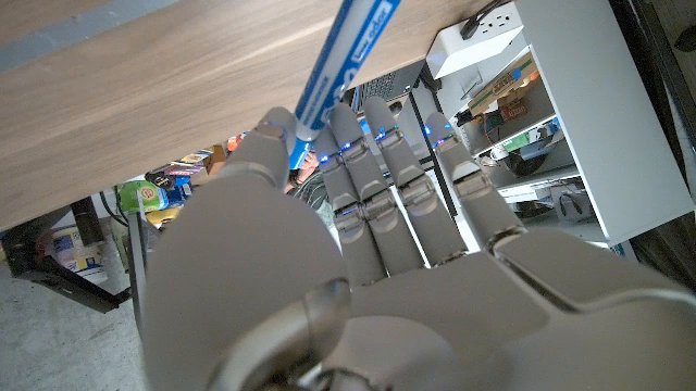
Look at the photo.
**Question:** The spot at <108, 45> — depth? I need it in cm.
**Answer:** 28.7 centimeters

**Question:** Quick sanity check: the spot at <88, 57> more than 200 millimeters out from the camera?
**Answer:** yes

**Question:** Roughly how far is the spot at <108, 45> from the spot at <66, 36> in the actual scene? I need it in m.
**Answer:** 0.033 meters

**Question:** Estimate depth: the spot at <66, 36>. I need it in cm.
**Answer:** 26.1 centimeters

